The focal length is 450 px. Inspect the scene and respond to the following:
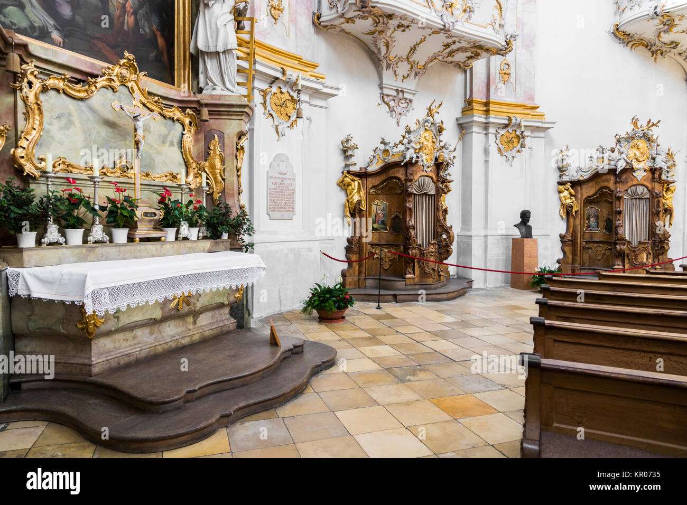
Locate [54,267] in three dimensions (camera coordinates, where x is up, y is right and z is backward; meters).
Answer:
(-0.14, -2.71, -4.19)

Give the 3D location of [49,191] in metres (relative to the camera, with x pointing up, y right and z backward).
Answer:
(0.62, -2.99, -4.56)

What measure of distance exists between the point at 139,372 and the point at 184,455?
1.37 m

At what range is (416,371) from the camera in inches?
211

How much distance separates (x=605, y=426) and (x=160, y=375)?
12.4 feet

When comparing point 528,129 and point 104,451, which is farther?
point 528,129

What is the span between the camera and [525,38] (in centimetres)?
1273

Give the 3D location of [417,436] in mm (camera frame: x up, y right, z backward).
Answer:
(-1531, 617, -3725)

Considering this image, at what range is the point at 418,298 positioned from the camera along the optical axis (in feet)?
32.6

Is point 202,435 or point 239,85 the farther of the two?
point 239,85

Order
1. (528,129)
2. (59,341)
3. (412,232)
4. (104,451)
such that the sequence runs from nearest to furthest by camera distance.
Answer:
(104,451) → (59,341) → (412,232) → (528,129)

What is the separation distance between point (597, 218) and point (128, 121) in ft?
41.3

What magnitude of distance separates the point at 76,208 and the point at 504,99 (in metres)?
11.4

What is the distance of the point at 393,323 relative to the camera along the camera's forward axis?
7820 mm

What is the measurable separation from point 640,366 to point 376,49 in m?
9.36

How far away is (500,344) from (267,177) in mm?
4943

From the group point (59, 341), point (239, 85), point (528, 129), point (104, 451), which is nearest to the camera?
point (104, 451)

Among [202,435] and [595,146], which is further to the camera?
[595,146]

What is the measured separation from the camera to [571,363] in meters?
2.88

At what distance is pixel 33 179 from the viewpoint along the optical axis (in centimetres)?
472

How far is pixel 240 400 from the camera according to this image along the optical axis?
4.20 metres

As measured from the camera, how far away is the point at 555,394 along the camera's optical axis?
9.57 ft

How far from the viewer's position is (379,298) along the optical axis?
951cm
